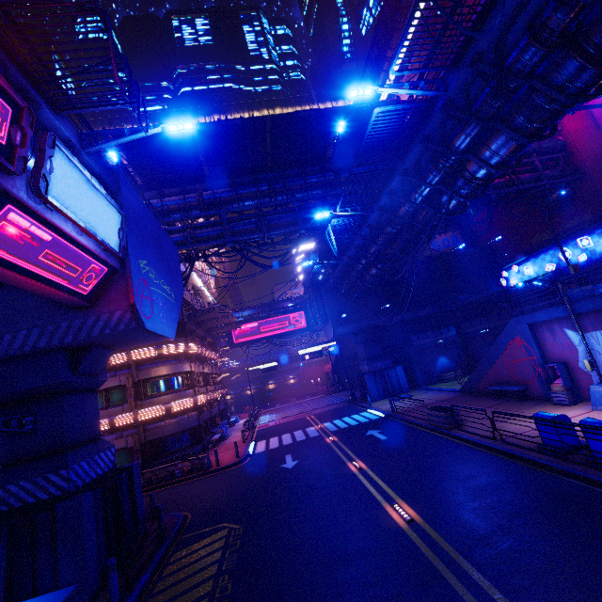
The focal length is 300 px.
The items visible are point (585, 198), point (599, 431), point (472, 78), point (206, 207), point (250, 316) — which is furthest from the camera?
point (250, 316)

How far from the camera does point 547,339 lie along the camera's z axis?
15844mm

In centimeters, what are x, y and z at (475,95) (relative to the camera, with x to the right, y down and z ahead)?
(596, -703, 1029)

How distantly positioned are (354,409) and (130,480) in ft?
70.2

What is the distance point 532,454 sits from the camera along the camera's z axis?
1048cm

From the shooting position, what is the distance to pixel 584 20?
7.68m

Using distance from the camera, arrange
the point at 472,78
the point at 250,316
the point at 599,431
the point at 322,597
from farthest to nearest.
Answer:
1. the point at 250,316
2. the point at 472,78
3. the point at 599,431
4. the point at 322,597

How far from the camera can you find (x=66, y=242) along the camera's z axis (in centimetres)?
777

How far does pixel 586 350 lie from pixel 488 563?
11.6 m

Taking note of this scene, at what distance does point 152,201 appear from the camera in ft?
67.3

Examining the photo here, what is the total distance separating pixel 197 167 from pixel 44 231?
14.7m

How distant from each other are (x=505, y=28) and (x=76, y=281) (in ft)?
45.5

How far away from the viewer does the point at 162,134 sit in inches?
664

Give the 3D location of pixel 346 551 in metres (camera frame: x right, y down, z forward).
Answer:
(1.22, 6.73, 8.08)

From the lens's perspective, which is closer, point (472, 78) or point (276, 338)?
point (472, 78)

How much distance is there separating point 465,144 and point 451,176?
7.31 feet

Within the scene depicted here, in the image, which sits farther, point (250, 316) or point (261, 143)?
point (250, 316)

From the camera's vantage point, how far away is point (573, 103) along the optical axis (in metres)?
8.80

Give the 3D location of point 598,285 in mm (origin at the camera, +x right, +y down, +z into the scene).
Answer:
(13592, -709, 13742)

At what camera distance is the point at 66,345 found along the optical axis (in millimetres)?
10281

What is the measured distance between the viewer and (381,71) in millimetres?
46312

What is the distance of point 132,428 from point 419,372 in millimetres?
26482
